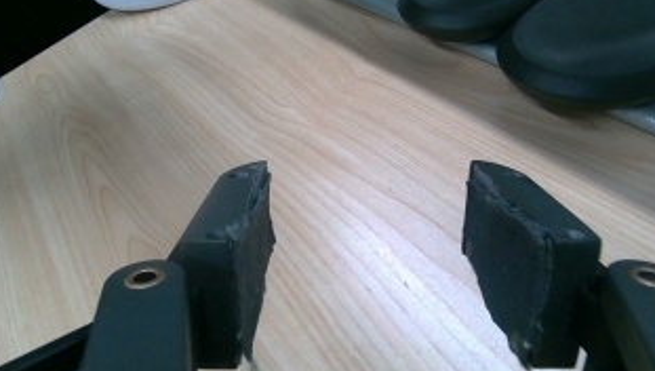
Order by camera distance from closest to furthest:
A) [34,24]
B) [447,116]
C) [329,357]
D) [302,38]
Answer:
[329,357]
[447,116]
[302,38]
[34,24]

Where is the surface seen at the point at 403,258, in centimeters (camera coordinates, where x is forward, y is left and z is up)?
(22.0, -3.6, -3.5)

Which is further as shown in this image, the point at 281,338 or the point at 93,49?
the point at 93,49

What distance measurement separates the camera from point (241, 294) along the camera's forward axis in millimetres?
76

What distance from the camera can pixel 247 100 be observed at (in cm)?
32.8

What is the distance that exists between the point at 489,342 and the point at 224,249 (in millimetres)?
151

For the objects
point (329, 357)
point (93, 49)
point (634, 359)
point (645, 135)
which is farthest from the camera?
point (93, 49)

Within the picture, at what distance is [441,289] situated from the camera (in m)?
0.205

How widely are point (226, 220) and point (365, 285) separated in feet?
0.490

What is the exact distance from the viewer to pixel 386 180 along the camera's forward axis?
0.823ft

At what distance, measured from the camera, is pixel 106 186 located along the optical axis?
1.034 feet

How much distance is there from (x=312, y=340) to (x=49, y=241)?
19.8 cm

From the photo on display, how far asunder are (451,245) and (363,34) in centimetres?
18.8

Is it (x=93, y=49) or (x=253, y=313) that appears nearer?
(x=253, y=313)

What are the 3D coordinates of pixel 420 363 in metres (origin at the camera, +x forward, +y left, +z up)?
(0.190, -0.038, -0.073)

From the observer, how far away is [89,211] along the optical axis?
30.4 cm

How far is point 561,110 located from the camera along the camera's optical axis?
0.246m

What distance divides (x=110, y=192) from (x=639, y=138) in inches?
12.37

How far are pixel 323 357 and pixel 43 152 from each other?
294 millimetres

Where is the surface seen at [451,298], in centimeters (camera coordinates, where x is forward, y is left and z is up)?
(20.2, -5.5, -4.9)

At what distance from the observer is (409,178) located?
0.247m

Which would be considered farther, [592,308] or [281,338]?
[281,338]

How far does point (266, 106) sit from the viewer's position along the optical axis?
1.043 feet
